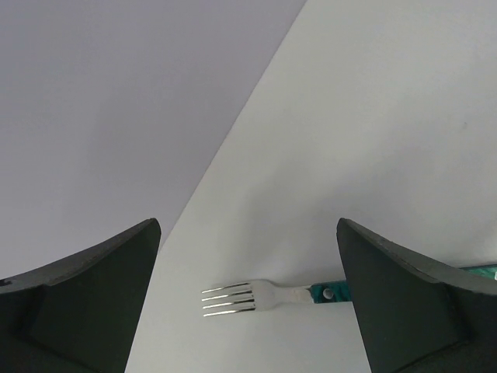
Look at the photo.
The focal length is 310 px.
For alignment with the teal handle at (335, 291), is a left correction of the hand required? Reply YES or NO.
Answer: NO.
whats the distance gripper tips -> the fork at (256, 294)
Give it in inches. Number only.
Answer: 4.1
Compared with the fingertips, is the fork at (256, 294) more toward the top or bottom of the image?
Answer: Bottom.
